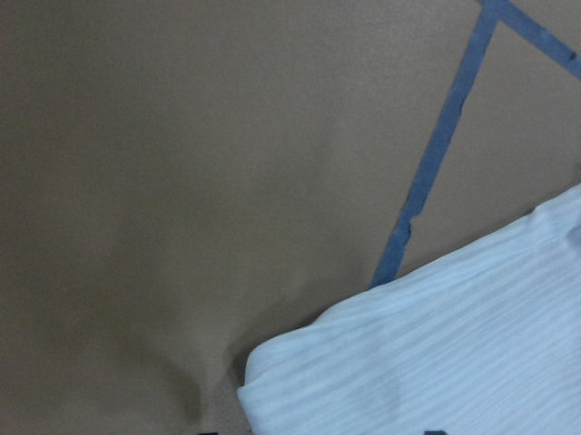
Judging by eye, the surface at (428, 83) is 17 cm from the camera.
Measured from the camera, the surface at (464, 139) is 18 cm away.
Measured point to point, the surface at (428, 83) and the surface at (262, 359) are 13 cm apart.
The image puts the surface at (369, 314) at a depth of 17 cm.
